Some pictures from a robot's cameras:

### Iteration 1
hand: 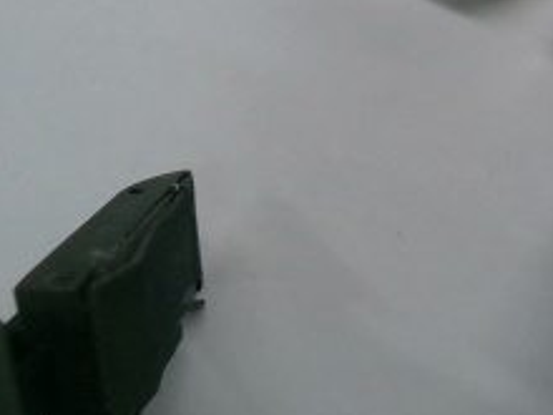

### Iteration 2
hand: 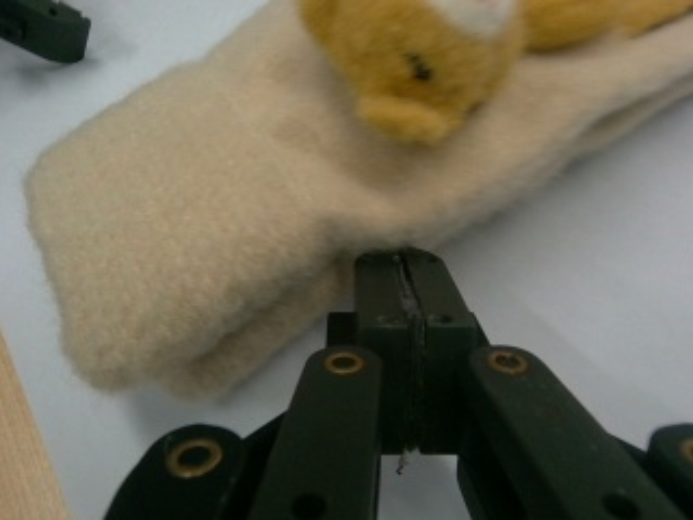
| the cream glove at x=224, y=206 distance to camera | 0.112 metres. |
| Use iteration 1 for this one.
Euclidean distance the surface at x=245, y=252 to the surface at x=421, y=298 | 0.036 metres. |
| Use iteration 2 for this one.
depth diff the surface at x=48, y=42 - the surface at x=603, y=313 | 0.061 metres. |
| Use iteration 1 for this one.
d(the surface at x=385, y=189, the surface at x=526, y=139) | 0.034 metres. |
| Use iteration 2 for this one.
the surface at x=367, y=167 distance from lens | 0.116 metres. |
